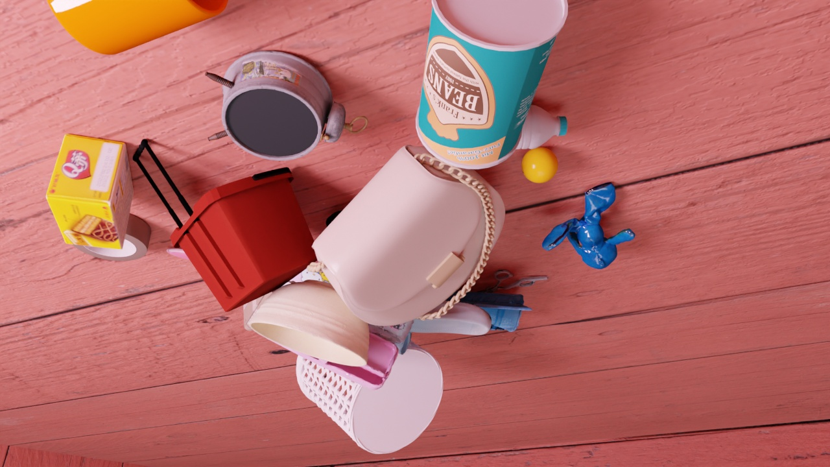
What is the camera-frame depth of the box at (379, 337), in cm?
81.9
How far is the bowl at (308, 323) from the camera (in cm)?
73.8
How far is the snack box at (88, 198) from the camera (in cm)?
65.9
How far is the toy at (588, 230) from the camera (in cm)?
80.5
